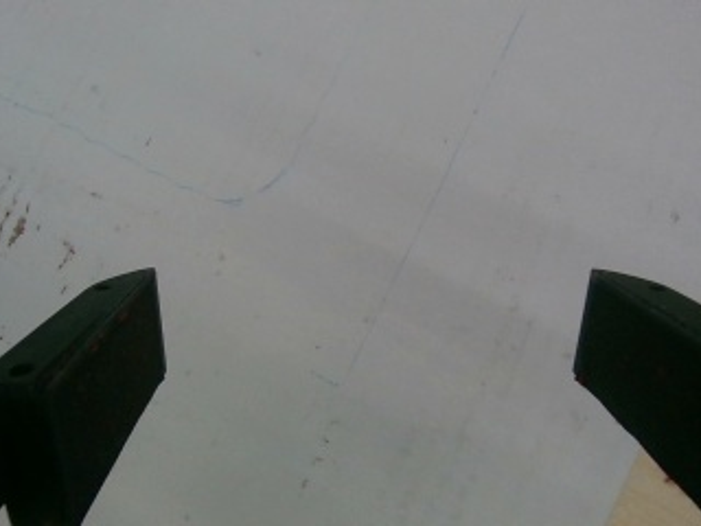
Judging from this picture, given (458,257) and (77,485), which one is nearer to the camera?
(77,485)

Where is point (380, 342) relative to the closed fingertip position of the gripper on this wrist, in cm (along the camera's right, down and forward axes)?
(1.1, 3.0, 10.7)

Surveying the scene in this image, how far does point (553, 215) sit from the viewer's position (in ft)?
0.736

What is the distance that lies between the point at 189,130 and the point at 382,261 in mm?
123

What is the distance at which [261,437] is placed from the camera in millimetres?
216

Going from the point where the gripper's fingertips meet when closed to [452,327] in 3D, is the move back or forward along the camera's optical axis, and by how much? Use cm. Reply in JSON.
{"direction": "forward", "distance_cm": 10.6}

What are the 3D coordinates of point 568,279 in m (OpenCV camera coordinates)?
(0.097, 0.007, 0.219)

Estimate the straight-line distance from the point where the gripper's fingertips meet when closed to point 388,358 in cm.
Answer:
11.3

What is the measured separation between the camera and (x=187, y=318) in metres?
0.229

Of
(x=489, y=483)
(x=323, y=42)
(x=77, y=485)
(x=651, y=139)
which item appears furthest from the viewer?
(x=323, y=42)

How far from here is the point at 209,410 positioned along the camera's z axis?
220mm

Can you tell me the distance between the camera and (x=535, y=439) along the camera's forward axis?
0.208 m

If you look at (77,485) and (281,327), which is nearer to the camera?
(77,485)

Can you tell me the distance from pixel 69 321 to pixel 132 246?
0.178m

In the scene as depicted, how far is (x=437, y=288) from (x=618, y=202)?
3.59 inches

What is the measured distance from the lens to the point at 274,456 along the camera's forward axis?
214 mm

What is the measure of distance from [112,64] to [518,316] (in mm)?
251

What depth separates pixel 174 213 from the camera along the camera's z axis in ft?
0.783

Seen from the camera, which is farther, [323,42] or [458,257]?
[323,42]

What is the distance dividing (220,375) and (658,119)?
238mm

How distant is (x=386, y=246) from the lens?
0.228 meters

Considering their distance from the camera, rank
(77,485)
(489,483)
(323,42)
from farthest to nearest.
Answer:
(323,42), (489,483), (77,485)

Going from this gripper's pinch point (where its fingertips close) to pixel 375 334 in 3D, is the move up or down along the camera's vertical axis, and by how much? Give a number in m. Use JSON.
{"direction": "down", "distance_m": 0.026}

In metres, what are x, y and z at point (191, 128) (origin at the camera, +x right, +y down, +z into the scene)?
(-0.084, -0.071, 0.246)

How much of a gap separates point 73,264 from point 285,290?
0.114 m

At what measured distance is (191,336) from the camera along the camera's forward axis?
22.7cm

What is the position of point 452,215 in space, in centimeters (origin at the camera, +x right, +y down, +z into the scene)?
(4.8, -2.2, 22.8)
